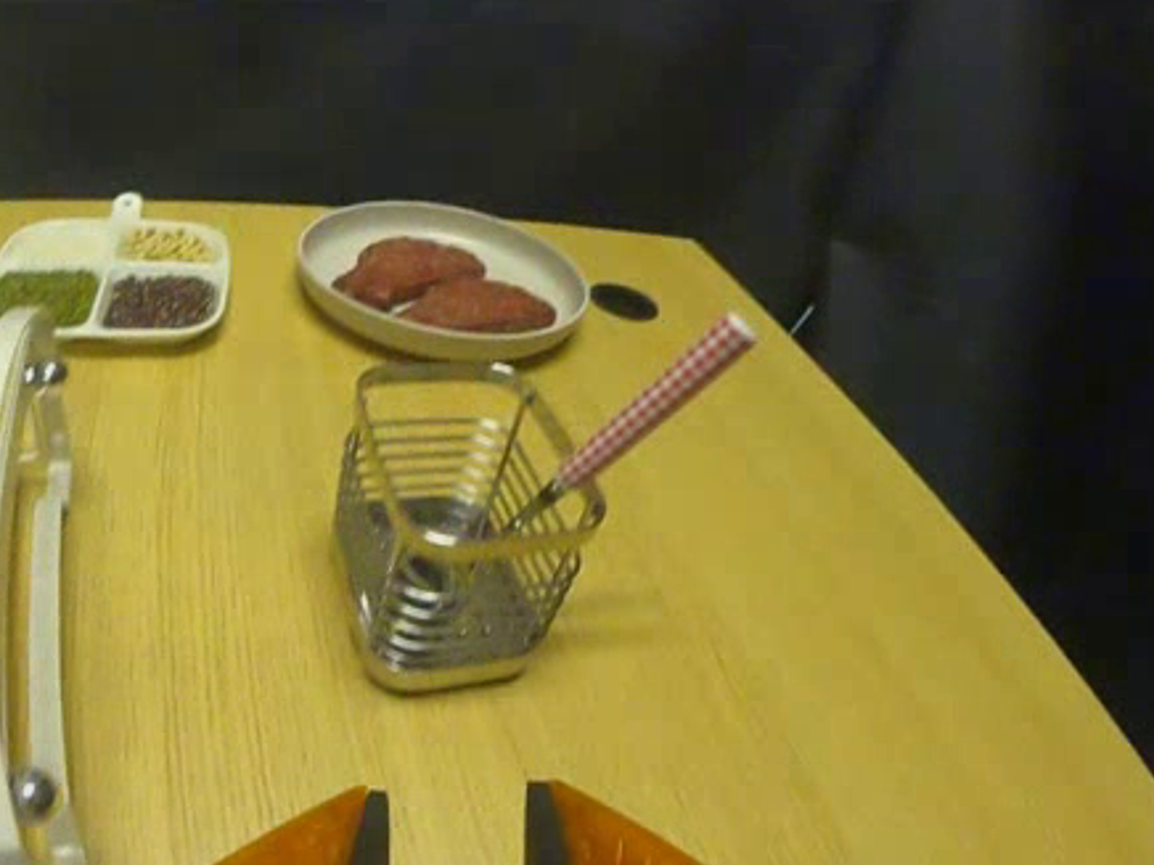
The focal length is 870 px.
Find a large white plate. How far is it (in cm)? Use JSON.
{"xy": [514, 249], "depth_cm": 62.9}
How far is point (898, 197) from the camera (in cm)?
87.4
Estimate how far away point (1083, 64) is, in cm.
63.8
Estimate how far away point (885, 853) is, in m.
0.285
